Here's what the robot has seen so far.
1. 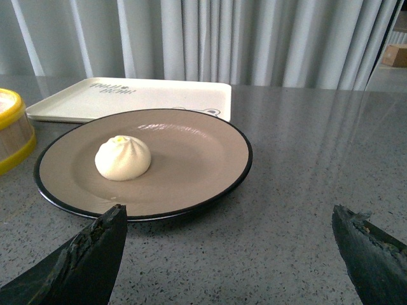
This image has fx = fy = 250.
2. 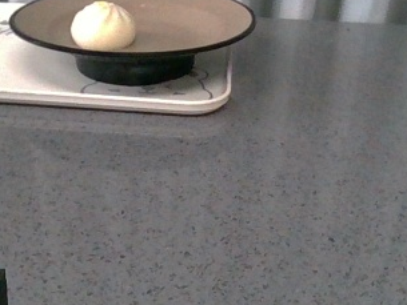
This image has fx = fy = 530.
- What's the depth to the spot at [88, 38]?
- 18.5 inches.
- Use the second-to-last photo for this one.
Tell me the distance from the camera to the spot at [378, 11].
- 22.6 inches.
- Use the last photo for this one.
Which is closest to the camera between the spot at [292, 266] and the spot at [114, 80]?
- The spot at [292, 266].
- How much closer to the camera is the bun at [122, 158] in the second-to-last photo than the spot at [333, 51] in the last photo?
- 13.8 inches.
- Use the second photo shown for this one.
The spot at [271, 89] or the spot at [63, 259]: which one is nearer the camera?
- The spot at [63, 259].
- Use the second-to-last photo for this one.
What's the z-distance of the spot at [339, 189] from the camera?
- 11.8 inches.
